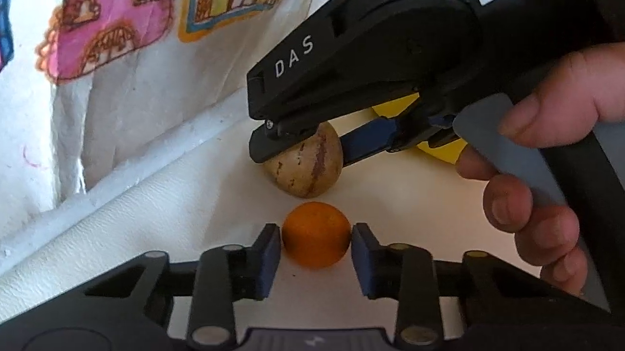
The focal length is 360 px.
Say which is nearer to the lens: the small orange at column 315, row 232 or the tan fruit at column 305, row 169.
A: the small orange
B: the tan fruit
A: the small orange

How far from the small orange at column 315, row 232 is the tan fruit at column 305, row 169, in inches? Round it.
2 inches.

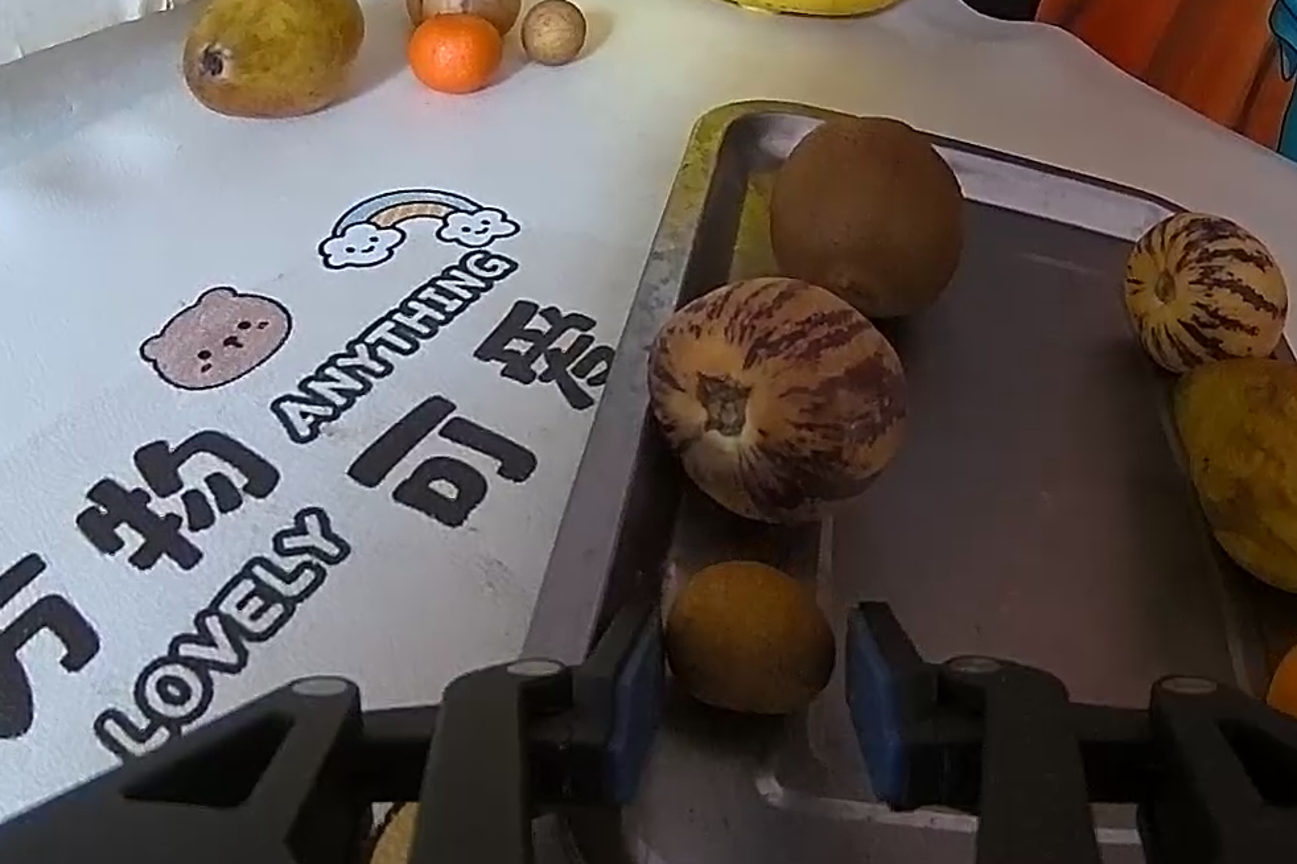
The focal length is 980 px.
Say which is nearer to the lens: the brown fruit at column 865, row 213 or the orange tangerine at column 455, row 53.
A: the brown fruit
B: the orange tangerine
A: the brown fruit

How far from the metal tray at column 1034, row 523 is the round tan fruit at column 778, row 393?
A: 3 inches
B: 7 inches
A: 3 inches

